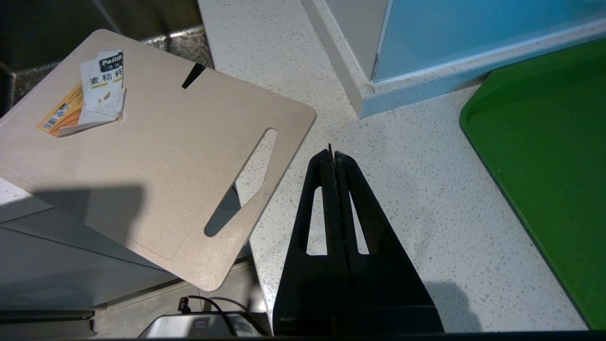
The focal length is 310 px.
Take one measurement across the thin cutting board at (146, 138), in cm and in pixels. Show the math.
Real size ≈ 24.9 cm
Endpoints: (96, 229), (190, 61)
Apparent size = √((190 - 96)² + (229 - 61)²) = 193 px
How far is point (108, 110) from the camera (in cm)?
39.9
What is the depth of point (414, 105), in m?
0.388
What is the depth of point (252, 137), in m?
0.373
